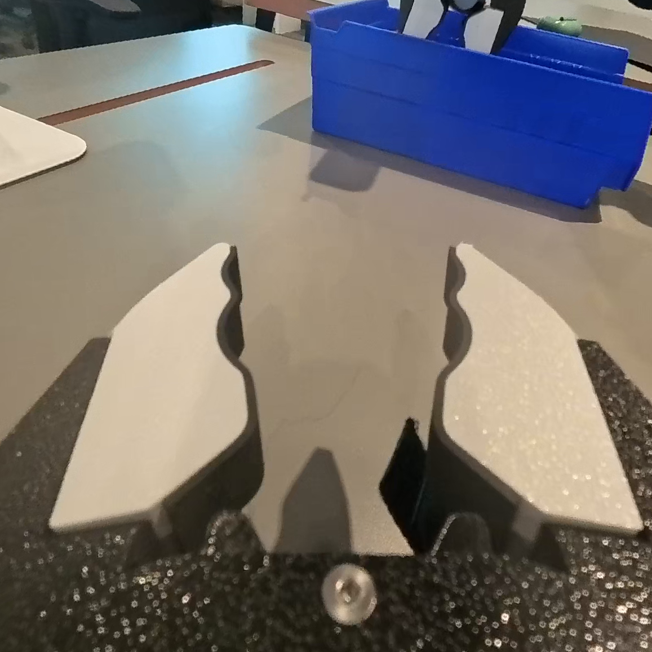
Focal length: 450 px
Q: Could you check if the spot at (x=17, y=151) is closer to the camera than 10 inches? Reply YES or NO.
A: NO
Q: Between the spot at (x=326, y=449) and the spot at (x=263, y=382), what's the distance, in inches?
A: 1.7 inches
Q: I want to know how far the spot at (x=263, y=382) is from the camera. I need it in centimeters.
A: Estimated at 21.1 centimeters.
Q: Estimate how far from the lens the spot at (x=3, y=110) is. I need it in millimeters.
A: It's about 372 millimeters away.
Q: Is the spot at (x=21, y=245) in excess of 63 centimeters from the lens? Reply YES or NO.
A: NO
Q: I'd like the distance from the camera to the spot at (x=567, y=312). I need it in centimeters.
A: Looks like 27.4 centimeters.
